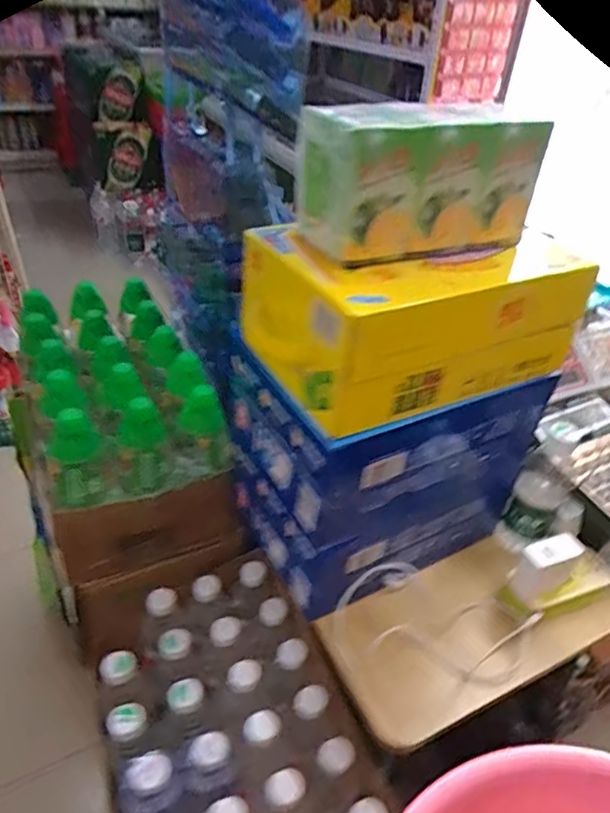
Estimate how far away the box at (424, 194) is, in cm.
47.4
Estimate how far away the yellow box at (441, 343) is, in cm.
53.6
